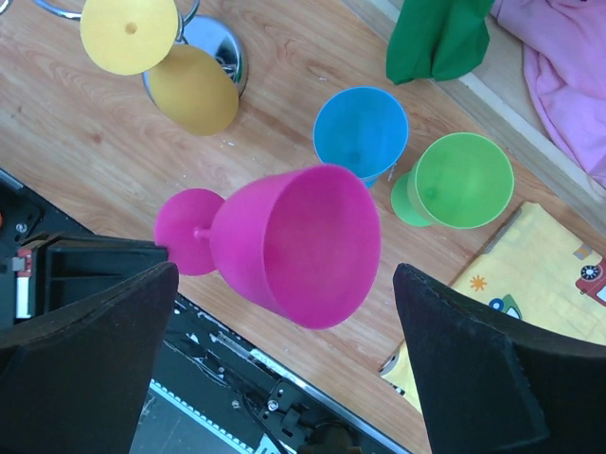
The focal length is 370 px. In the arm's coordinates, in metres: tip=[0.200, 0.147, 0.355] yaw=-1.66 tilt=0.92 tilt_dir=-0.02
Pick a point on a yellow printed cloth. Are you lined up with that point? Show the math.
Yellow printed cloth: at (537, 274)
Spot straight below the gripper: (300, 263)
Offset right in the picture ≈ 0.270 m
Offset up in the picture ≈ -0.027 m
Picture right, in the arm's axes = (cos(yaw), sin(yaw)) = (cos(-1.66), sin(-1.66)) = (-0.089, -0.996)
Picture up, in the arm's axes = (-sin(yaw), cos(yaw)) = (0.996, -0.089)
Move = offset right × picture right + offset up × picture up = 0.270 × (-0.089, -0.996) + (-0.027) × (0.996, -0.089) = (-0.051, -0.267) m
New position = tip + move = (0.200, 0.147) + (-0.051, -0.267) = (0.149, -0.120) m
Length of the move = √((-0.051)² + (-0.267)²) = 0.272 m
Lined up (within 0.02 m)? 0.272 ≥ 0.02, so no
